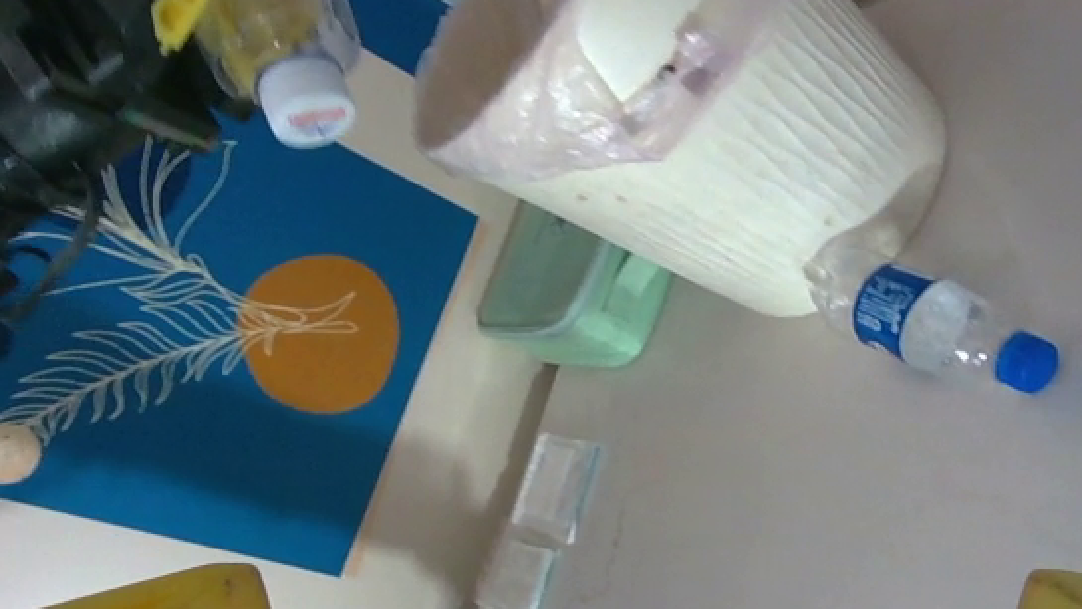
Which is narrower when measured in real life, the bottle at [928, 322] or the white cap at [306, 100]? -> white cap
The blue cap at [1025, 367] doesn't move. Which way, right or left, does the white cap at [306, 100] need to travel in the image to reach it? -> right
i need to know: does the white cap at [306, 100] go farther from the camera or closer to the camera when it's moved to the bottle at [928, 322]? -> farther
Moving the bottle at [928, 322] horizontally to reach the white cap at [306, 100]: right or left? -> left
